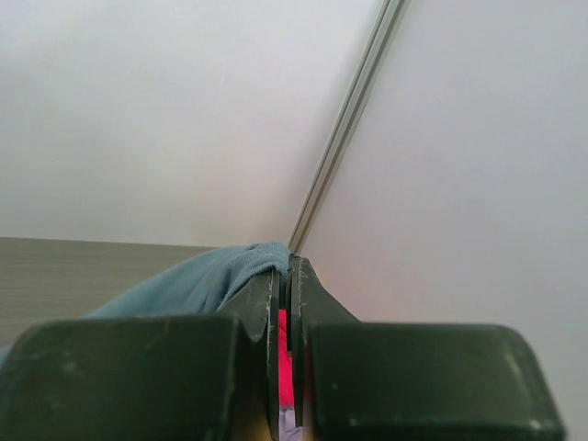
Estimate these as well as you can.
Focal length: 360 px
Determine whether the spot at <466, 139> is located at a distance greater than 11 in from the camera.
Yes
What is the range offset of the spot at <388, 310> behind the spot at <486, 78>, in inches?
5.4
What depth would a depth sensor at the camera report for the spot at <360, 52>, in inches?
25.0
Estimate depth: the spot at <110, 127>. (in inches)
25.1
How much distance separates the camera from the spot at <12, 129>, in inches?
23.8
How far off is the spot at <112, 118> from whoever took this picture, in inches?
24.7
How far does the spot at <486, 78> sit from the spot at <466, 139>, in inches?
2.8
